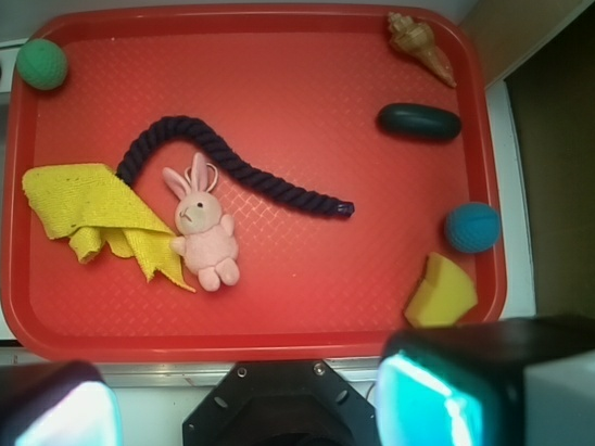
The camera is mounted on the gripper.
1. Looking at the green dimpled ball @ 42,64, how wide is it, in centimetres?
It measures about 4.5 centimetres.
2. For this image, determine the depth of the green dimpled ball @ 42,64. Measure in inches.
The green dimpled ball @ 42,64 sits about 11.5 inches away.
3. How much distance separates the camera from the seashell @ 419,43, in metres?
0.313 metres.
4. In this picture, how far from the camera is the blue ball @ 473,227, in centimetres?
Approximately 27.5 centimetres.
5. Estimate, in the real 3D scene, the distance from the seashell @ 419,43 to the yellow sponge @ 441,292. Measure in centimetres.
It comes to 22.6 centimetres.
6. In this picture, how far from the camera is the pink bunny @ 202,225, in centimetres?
Depth: 27.1 centimetres.
